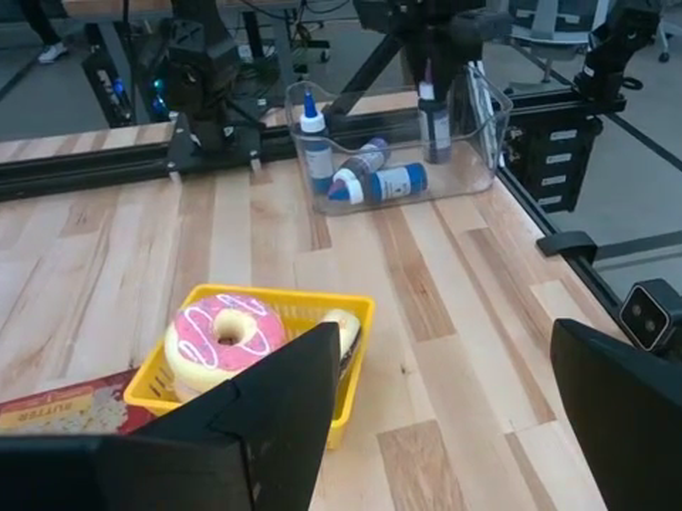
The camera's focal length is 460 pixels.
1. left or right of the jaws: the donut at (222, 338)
left
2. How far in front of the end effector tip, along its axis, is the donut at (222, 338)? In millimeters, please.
204
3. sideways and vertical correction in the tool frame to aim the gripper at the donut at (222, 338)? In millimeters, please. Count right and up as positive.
-150, -116
